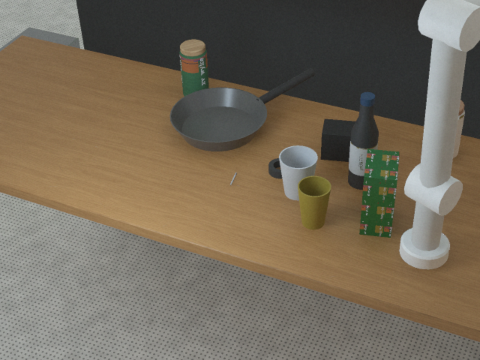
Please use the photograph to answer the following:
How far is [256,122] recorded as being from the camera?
2058 mm

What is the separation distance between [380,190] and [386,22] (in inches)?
29.77

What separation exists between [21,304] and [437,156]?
1.84 meters

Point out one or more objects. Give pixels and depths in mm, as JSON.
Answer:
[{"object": "bottle", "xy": [362, 140], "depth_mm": 1764}]

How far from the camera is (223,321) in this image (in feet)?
9.13

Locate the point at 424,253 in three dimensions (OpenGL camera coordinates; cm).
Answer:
(36.7, -14.7, -163.3)

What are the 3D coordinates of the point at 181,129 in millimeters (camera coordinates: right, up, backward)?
(-145, 126, -2045)

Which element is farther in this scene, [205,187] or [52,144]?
[52,144]

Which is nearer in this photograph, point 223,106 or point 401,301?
point 401,301

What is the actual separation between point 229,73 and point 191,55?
20.85 inches

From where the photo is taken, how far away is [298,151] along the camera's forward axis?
1.82m

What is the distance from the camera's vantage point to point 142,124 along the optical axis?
81.77 inches

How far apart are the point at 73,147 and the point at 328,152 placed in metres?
0.62

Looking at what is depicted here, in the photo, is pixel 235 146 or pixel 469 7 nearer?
pixel 469 7

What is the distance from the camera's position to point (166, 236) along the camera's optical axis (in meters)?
1.75

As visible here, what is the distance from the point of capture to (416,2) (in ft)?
7.12

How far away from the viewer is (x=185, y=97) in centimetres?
208.7

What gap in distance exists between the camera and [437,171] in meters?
1.51
